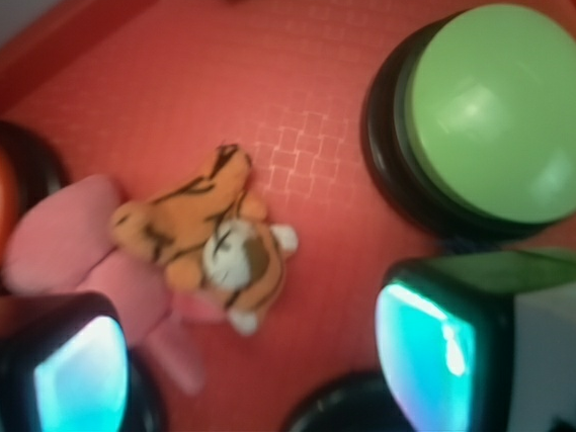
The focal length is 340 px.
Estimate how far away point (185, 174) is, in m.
0.143
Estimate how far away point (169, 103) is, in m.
0.146
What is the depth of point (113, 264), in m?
0.114
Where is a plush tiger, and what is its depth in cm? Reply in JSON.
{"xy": [164, 230], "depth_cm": 10.5}
